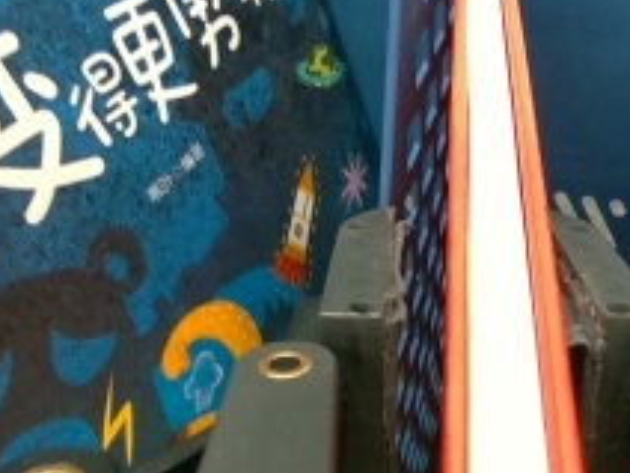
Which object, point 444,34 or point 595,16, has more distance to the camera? Point 595,16.
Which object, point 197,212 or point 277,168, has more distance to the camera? Point 277,168.
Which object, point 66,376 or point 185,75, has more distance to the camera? Point 185,75.
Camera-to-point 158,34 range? 16.4 centimetres.
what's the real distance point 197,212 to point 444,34 8.1 centimetres.
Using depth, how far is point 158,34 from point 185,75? 1.3 centimetres.
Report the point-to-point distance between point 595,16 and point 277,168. 11.2 centimetres.
